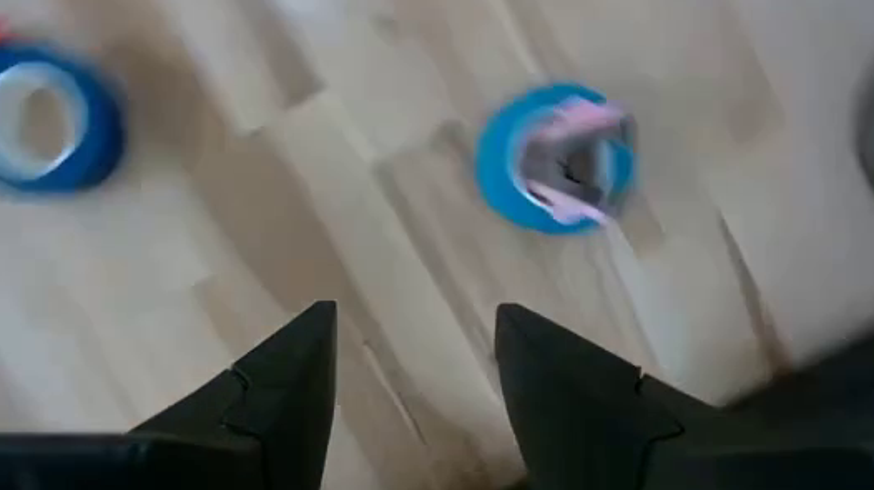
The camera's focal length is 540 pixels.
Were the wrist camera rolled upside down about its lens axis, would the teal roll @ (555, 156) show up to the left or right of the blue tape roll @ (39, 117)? left
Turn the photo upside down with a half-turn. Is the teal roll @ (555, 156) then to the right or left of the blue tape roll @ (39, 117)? left
